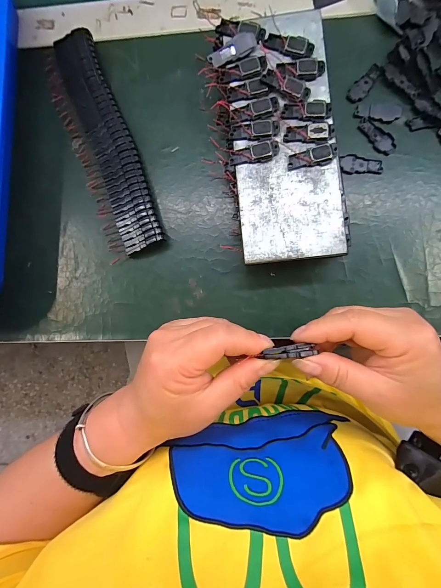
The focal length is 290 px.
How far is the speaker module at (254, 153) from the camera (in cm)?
23.0
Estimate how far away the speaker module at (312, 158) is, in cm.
22.7
